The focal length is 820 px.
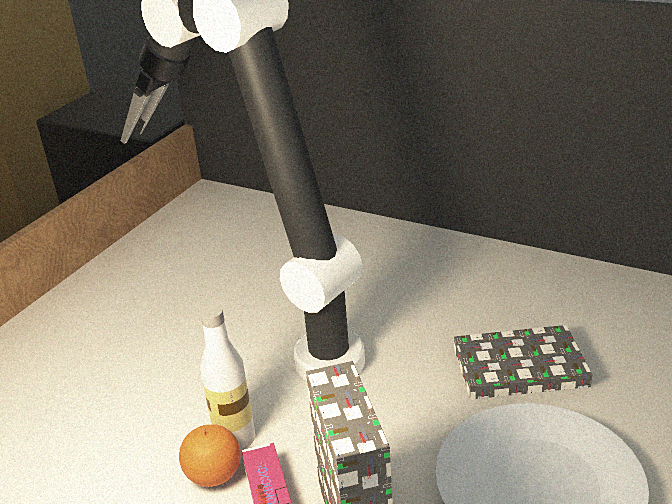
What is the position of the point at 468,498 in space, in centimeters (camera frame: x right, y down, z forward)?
(17.2, 31.9, 106.7)

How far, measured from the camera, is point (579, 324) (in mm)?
1369

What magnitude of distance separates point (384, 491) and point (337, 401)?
0.371 feet

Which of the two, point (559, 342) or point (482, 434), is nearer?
point (482, 434)

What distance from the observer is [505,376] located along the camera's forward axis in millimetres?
1235

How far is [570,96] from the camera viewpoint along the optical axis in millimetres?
1389

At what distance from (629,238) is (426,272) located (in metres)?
0.36

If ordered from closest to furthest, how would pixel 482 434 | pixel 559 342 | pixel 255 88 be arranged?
pixel 255 88, pixel 482 434, pixel 559 342

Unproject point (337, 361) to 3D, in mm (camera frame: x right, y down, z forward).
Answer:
(2, 171, 1276)

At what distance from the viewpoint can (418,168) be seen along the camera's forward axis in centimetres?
161.1

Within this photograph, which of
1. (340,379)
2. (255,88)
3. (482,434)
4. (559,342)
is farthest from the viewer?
(559,342)

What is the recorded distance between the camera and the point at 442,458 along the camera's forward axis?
111.8 cm

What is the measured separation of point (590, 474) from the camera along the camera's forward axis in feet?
3.59

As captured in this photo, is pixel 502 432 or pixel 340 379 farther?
pixel 502 432

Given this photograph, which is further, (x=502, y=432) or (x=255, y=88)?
(x=502, y=432)

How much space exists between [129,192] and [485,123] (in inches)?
29.29

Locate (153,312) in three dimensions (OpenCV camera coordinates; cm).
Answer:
(-33.1, 11.0, 148.0)

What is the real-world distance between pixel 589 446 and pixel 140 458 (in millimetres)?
632

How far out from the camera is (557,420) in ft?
3.83

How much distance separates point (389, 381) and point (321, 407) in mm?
352

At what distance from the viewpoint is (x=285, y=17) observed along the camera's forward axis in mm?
1093

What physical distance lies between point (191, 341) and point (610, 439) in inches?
27.05

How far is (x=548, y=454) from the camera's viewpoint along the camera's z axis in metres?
1.13
